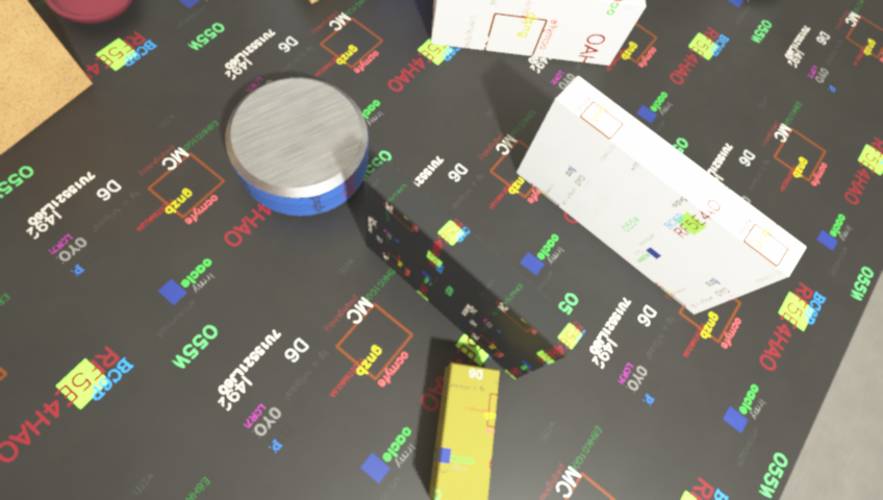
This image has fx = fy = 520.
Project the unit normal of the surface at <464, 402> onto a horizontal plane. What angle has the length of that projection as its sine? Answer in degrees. About 0°.
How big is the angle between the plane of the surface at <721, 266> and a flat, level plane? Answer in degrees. About 90°.
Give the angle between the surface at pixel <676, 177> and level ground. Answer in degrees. About 0°.
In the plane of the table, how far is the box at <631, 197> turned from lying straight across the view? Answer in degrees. About 40°.
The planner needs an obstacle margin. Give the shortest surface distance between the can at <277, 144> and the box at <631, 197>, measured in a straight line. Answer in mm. About 103 millimeters.
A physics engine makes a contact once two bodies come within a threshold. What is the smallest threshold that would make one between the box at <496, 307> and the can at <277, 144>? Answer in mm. About 30 millimeters.
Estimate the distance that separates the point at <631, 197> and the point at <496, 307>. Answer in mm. About 116 millimeters.
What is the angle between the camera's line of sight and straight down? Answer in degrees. About 21°.
